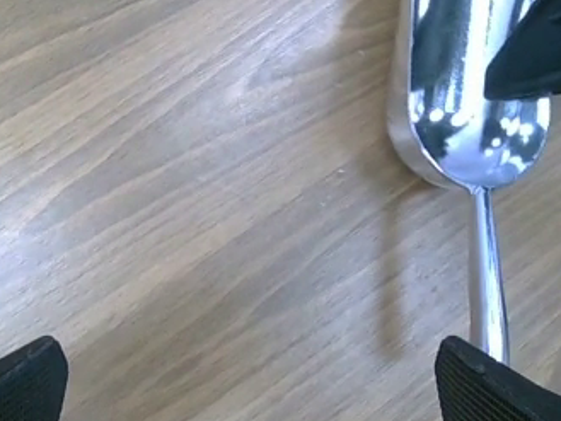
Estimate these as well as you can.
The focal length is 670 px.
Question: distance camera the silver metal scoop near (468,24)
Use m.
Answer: Around 0.244 metres.

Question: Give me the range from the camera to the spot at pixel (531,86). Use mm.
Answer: Around 231 millimetres.

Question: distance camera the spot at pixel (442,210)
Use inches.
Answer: Around 10.6 inches.

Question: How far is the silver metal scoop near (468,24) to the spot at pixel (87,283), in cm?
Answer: Around 16.4 centimetres.

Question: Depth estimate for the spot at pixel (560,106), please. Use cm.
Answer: Around 28.5 centimetres.

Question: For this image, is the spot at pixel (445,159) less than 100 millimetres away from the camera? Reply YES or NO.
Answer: NO.

